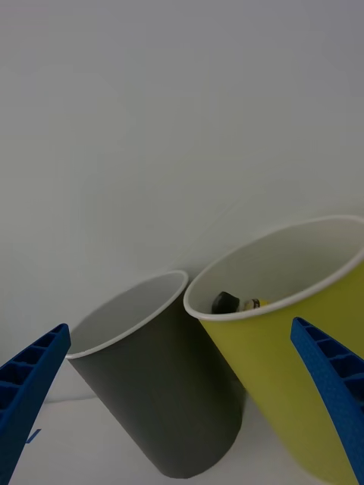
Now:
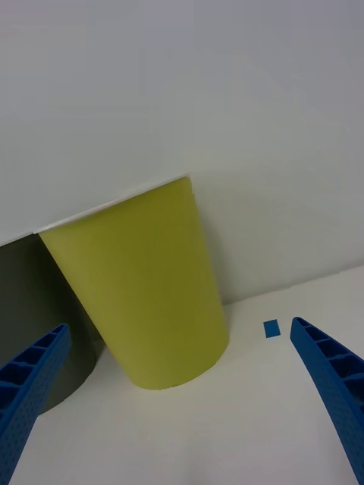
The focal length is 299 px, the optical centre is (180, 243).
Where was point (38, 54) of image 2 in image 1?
[156, 93]
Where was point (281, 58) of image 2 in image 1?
out of view
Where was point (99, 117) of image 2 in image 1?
[228, 151]
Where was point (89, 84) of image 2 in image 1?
[214, 117]
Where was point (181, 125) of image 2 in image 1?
[332, 148]
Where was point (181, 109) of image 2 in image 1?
[332, 129]
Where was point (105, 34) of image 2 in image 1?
[230, 55]
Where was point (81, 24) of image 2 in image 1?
[202, 50]
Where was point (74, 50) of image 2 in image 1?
[195, 81]
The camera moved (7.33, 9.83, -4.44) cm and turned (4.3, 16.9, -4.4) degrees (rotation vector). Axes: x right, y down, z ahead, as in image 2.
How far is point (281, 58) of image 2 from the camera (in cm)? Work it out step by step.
Same point in image 1: out of view, so can't triangulate
Depth by eye ≈ 39.9 cm
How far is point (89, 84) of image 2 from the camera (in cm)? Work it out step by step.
Same point in image 1: (214, 117)
Lens distortion: small
With the camera's turn undone = (214, 117) rotated by (-4.3, -16.9, 4.4) degrees = (134, 142)
Shift in y = 142 - 84 = 58 px
Pixels from centre = 142 - 243 = -101 px
Depth = (focal length × move down - pixels from centre × move ahead) / shift = (299 × 9.83 - (-101) × (-4.44)) / 58 = (2939.17 - 448.44) / 58 = 2490.73 / 58 = 42.9 cm
